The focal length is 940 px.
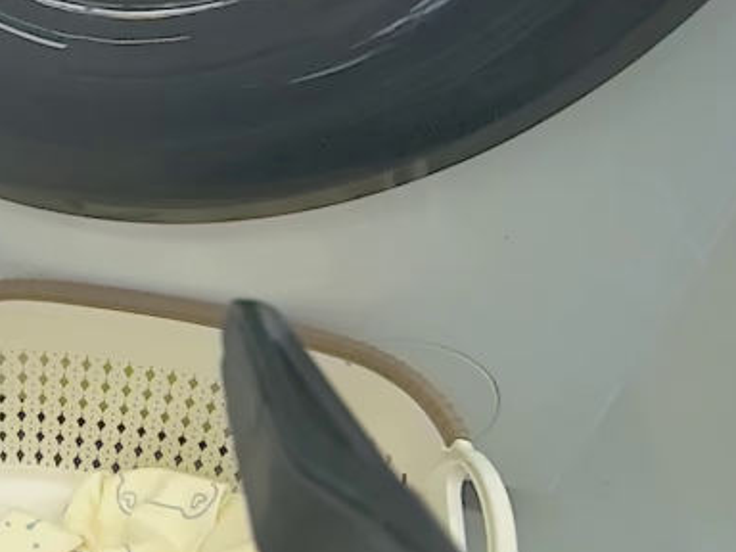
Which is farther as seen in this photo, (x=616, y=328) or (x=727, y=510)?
(x=727, y=510)

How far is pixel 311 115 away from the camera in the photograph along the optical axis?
0.401 metres

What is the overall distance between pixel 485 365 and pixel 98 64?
0.273 metres

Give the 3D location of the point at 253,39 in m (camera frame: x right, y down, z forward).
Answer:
(-0.044, -0.097, 0.393)

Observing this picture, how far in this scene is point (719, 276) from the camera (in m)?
0.881

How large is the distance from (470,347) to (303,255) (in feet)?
0.346

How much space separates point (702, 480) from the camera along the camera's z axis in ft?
2.350

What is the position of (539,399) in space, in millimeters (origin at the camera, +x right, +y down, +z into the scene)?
(86, 65, 576)

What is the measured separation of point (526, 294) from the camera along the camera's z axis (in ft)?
1.713

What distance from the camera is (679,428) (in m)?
0.746

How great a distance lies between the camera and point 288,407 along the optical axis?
91 mm

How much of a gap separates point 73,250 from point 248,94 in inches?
6.04

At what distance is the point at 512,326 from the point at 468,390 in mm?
53

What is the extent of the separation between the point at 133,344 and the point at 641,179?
25.8 centimetres

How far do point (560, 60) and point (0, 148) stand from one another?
22.8 cm

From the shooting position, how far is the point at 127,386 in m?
0.537

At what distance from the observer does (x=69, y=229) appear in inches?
18.87

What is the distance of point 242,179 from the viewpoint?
16.34 inches

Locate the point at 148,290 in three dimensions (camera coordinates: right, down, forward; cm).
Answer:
(-11.6, 0.9, 51.3)
